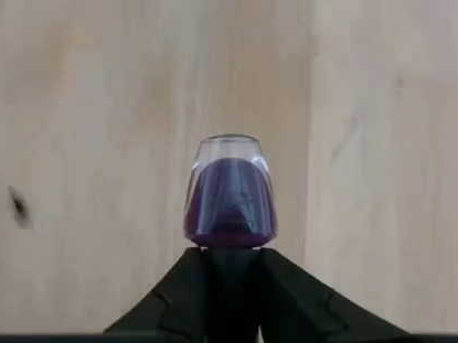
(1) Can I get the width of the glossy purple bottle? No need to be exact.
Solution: about 2 cm
